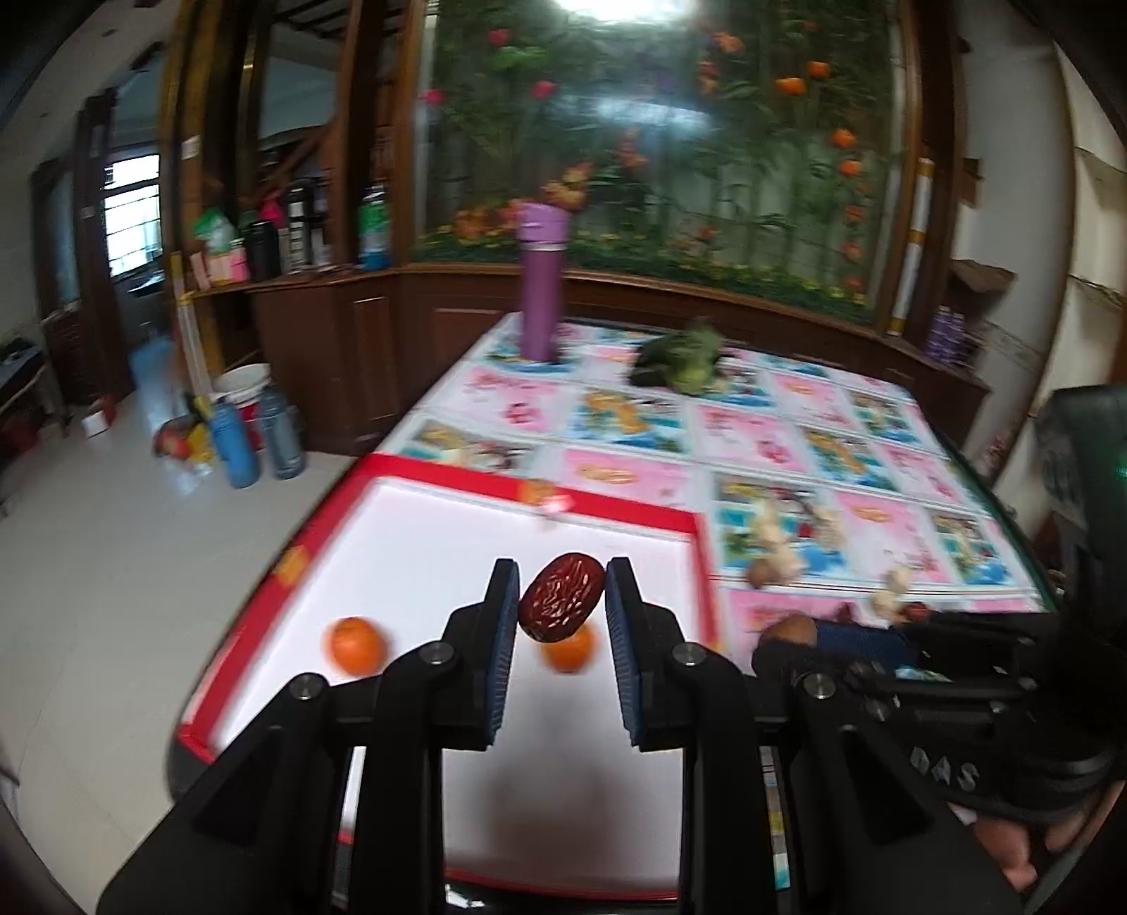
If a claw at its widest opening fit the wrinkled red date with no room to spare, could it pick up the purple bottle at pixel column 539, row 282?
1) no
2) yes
1)

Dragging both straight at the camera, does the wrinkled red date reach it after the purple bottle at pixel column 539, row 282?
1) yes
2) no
2)

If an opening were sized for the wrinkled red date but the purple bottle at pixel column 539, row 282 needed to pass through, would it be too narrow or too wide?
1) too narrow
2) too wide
1)

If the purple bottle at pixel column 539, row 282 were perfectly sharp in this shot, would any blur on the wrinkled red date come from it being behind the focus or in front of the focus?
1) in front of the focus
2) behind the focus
1)

